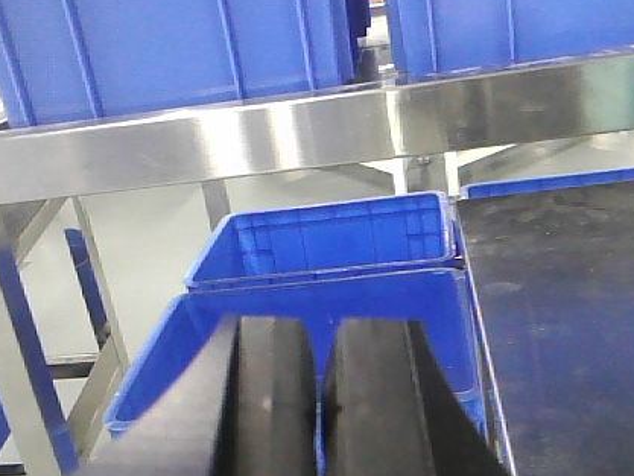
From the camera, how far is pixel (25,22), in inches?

25.8 in.

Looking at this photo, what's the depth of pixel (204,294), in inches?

About 43.9 in from the camera.

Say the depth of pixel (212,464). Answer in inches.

It's about 3.1 in away.

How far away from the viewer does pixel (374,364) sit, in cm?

Approximately 10.4 cm.

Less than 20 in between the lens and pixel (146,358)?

No

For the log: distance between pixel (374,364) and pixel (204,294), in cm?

It's about 102.7 cm.

